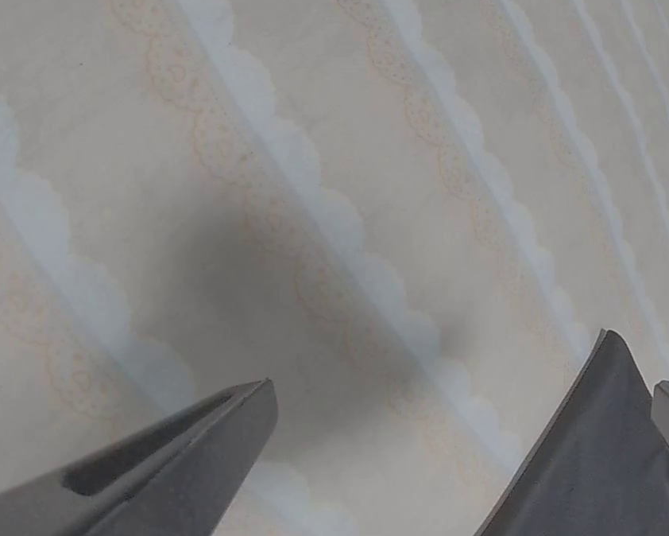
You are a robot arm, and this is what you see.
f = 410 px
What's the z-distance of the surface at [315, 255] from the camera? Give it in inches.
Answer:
Roughly 5.8 inches.
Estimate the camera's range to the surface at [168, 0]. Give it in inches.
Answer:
The surface at [168, 0] sits about 4.7 inches away.
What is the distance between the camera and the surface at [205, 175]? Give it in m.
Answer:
0.131 metres or so.
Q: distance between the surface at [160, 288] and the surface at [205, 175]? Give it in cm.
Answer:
approx 3.7 centimetres
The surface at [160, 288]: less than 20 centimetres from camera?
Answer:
Yep
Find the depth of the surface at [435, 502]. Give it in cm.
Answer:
17.3 centimetres.
